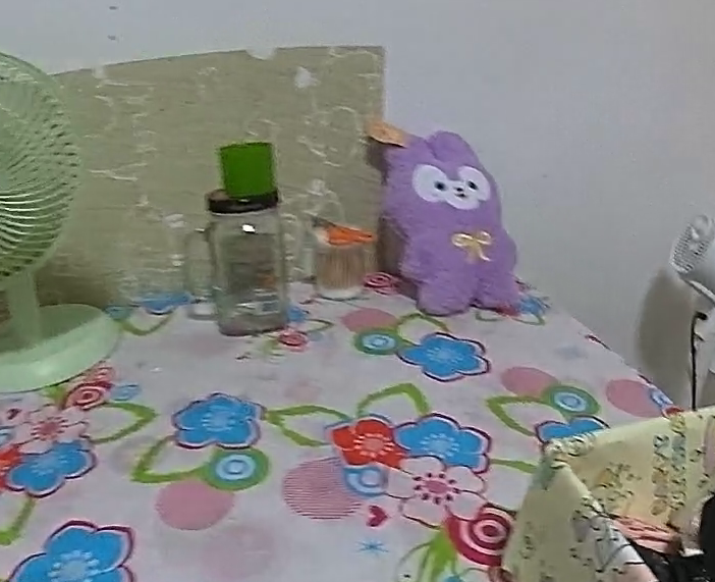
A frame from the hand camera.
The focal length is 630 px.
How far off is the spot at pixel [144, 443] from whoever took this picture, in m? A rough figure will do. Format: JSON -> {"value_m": 0.45}
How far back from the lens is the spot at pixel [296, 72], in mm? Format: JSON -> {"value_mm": 691}
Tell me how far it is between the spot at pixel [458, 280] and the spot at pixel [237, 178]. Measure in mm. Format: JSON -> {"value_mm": 250}
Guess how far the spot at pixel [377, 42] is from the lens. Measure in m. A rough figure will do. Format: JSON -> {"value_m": 0.70}
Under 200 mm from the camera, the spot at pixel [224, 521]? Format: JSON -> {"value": false}
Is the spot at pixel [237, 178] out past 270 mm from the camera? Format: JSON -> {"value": true}
